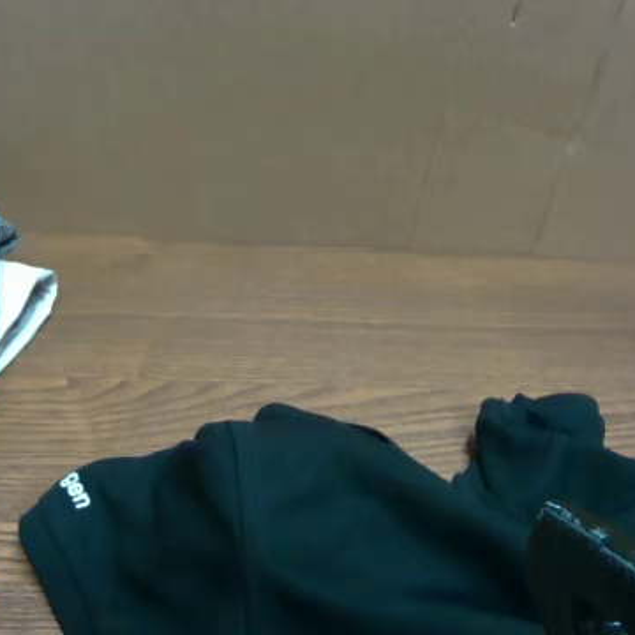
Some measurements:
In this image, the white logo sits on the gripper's left.
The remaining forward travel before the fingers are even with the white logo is 5.7 inches.
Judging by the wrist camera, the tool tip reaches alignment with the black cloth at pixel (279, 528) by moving down.
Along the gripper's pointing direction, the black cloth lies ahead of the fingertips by 3.4 inches.
